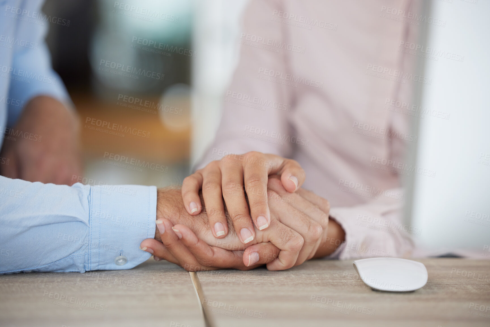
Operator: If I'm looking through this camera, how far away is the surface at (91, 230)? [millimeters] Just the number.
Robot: 474
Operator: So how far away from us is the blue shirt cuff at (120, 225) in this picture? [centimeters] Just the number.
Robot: 48
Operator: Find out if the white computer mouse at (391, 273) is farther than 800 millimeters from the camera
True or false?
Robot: False.
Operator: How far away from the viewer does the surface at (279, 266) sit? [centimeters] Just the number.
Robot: 49
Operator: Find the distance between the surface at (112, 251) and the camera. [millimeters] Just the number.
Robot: 481
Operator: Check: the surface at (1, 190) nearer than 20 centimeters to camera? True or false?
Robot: False.
